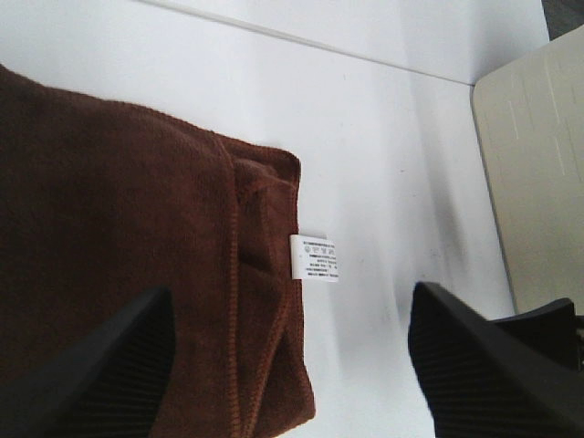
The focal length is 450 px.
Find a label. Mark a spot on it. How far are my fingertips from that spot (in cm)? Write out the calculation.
Where the fingertips would meet: at (289, 317), depth ≈ 12.1 cm
Label: at (315, 258), depth ≈ 26.0 cm
Forward = object depth − fingertip depth = 26.0 − 12.1 = 13.9 cm
Right of the fingertips ≈ 1.5 cm
Down from the fingertips ≈ 0.3 cm
Total distance = √(forward² + right² + down²) = √(13.9² + 1.5² + 0.3²) = 14.0 cm
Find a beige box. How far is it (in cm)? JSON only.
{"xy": [538, 164], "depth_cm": 37.1}
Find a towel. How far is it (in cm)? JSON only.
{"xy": [119, 210], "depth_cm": 19.7}
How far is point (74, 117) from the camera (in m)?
0.199
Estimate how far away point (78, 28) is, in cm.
21.8
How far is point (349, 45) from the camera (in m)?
0.339
